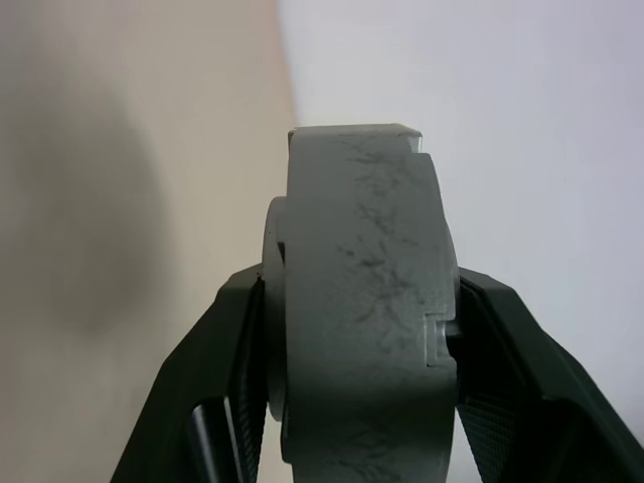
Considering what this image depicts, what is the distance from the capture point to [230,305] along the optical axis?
0.073 metres

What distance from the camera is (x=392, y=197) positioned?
0.251 feet

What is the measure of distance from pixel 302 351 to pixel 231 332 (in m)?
0.012

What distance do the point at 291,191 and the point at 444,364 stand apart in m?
0.042

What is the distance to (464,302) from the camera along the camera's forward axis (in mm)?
78

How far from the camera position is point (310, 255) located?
70 mm

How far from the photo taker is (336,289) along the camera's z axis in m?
0.067

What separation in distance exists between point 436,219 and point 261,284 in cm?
3.6

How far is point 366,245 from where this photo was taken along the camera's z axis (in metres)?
0.071

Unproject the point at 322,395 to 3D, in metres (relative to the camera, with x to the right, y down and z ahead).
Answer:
(0.000, 0.025, 0.066)

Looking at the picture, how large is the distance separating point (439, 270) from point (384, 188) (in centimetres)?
2.0

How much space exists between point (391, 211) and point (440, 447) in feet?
0.139

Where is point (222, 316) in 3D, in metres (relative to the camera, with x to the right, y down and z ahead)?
(-0.018, 0.013, 0.070)

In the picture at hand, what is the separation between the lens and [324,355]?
0.214 feet

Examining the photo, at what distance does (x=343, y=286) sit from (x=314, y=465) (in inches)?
1.26

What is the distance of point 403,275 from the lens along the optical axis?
0.068m

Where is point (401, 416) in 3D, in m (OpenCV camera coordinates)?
(0.013, 0.029, 0.066)

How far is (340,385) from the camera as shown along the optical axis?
2.58 inches
